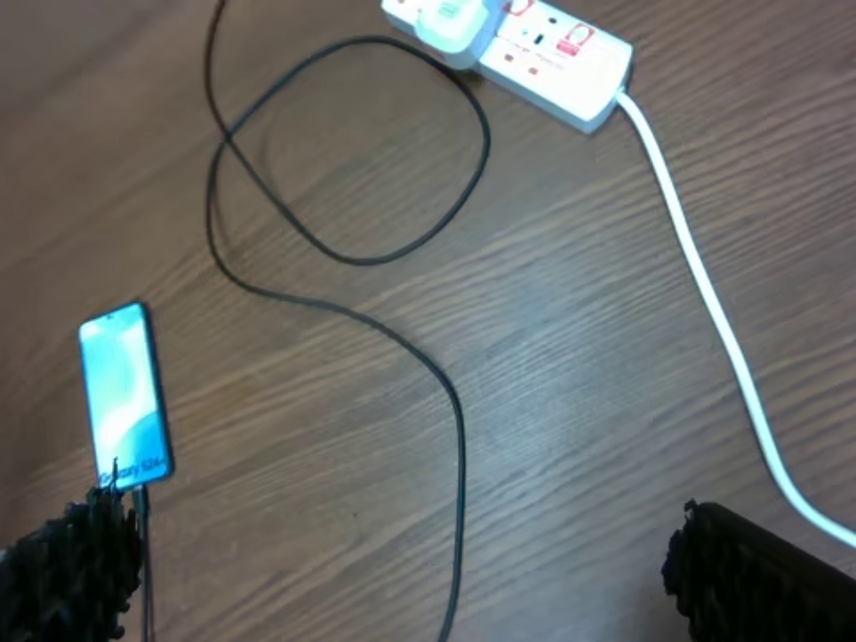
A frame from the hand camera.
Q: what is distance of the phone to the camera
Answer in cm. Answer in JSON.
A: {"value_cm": 51.7}
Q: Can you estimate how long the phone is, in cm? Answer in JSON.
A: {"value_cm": 15.5}
